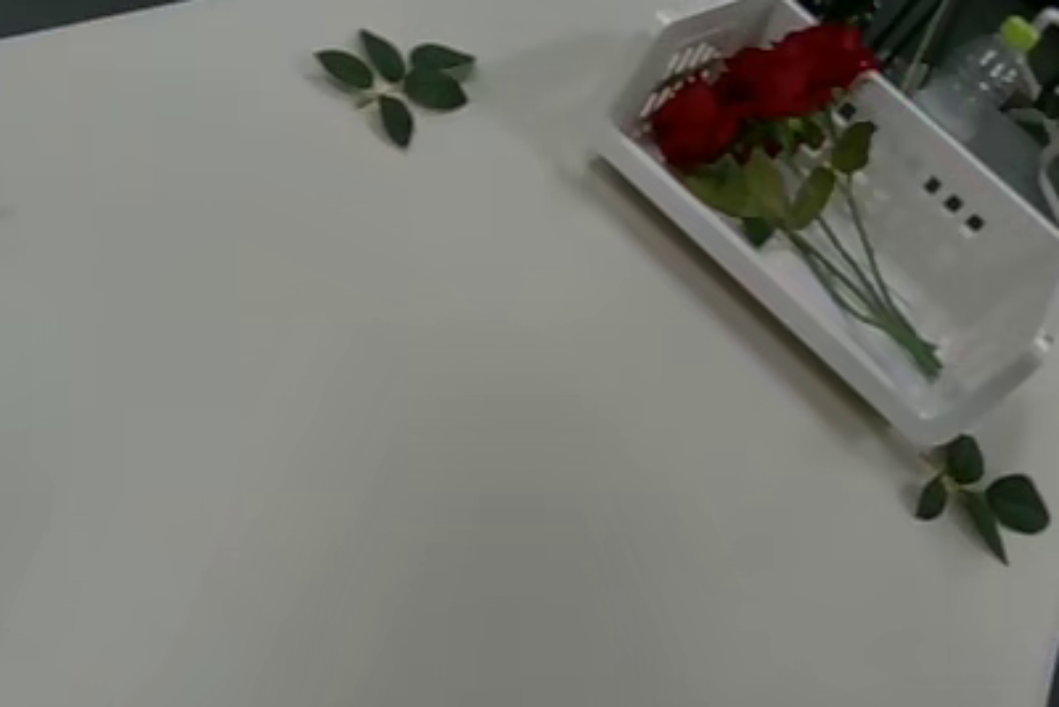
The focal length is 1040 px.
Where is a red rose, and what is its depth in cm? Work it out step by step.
Pixel: (692, 125)
Edge pixels: (666, 101), (720, 155)
Size in pixels = √((720 − 666)² + (155 − 101)²) = 76 px
Physical size ≈ 6.1 cm
Distance from the camera = focal length × physical size / size in pixels = 1040 × 6.1 / 76 = 83.5 cm
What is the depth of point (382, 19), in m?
0.808
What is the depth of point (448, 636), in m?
0.487
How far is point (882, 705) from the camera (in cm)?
59.1
